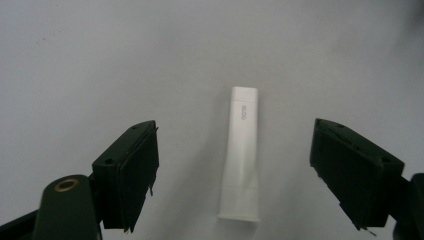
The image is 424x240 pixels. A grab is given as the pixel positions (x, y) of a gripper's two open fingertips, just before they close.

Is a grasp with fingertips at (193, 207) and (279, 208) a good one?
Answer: Yes

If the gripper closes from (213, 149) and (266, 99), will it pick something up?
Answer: No

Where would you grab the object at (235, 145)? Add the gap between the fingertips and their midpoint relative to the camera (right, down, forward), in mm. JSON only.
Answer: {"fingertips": [[208, 149], [269, 153]], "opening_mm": 44, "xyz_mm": [19, 23, 157]}

